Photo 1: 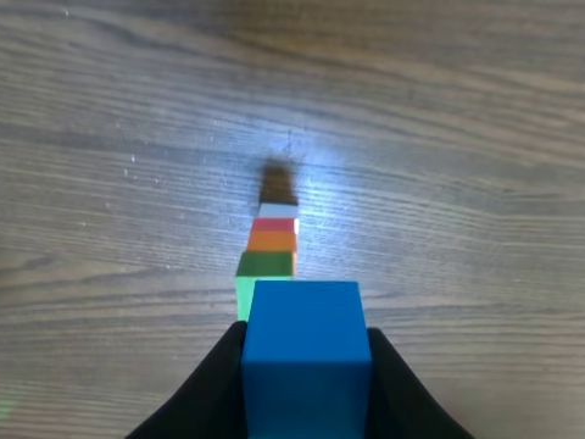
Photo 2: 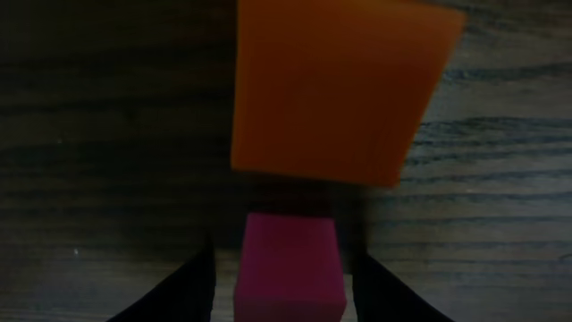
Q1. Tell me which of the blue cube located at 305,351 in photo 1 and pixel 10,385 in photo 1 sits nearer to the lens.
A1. the blue cube located at 305,351 in photo 1

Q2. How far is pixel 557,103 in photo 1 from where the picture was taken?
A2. about 10 inches

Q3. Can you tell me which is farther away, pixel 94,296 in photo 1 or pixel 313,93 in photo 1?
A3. pixel 94,296 in photo 1

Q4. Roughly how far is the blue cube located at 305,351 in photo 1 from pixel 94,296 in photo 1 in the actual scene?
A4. about 11 inches

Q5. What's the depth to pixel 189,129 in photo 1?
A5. about 10 inches

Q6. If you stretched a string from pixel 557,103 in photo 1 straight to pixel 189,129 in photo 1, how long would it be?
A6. about 9 inches

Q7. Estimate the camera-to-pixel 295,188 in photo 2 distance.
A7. about 3 inches

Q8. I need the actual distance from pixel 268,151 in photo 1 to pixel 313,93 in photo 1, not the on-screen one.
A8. about 2 inches

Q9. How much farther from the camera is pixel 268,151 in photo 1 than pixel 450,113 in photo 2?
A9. 8 inches

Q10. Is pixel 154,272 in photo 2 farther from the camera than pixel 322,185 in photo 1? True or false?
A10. false

